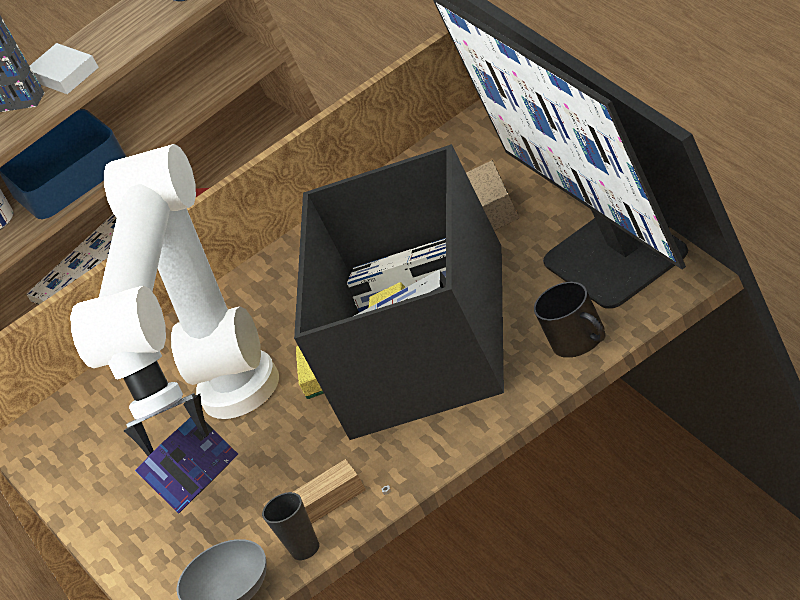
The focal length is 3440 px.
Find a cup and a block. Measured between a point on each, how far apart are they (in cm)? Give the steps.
Cup: pixel (291, 525), depth ≈ 517.1 cm
Block: pixel (330, 490), depth ≈ 526.7 cm
Difference across the image ≈ 7.4 cm
Depth difference = 526.7 - 517.1 = 9.6 cm
Total distance = √(difference across the image² + depth difference²) = √(7.4² + 9.6²) = 12.1 cm
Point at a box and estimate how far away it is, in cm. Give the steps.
Location: (186, 464)
Edges: (164, 440), (208, 484)
Size in pixels = √((208 - 164)² + (484 - 440)²) = 62 px
Actual size ≈ 9.5 cm
Distance = focal length × actual size / size in pixels = 3440 × 9.5 / 62 = 527.1 cm
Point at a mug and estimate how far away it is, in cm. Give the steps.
Location: (569, 319)
Edges: (553, 286), (585, 352)
Size in pixels = √((585 - 553)² + (352 - 286)²) = 73 px
Actual size ≈ 11.8 cm
Distance = focal length × actual size / size in pixels = 3440 × 11.8 / 73 = 556.1 cm
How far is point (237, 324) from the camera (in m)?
5.51
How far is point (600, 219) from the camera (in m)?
5.46
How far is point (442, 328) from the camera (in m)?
5.26
